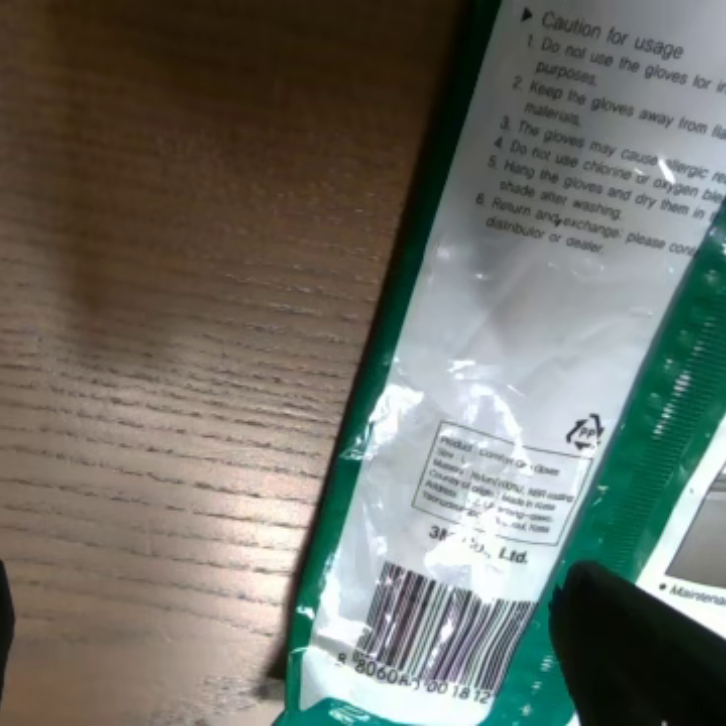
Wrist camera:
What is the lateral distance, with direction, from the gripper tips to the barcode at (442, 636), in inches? right by 1.5
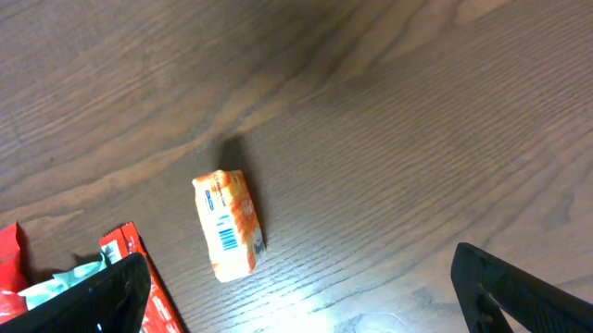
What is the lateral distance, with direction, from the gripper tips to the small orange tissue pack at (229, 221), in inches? left by 1.7
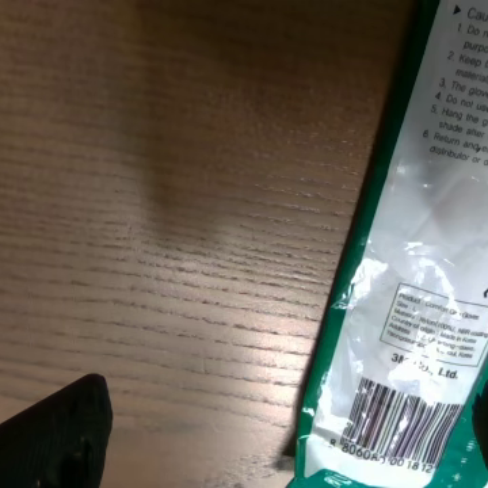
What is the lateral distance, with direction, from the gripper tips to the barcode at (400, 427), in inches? right by 1.5
